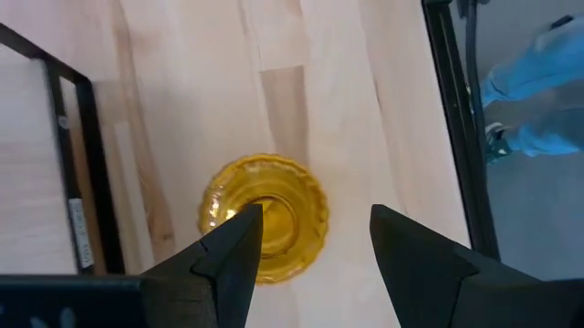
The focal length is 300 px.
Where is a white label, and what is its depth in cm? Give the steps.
Pixel: (76, 205)
Opposite edges: (74, 199), (87, 266)
Apparent span = √((87 - 74)² + (266 - 199)²) = 68 px
Physical span ≈ 3.6 cm
Distance = focal length × physical span / apparent span = 300 × 3.6 / 68 = 15.9 cm
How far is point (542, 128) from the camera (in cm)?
97.2
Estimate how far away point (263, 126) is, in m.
0.211
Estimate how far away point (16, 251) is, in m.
0.148
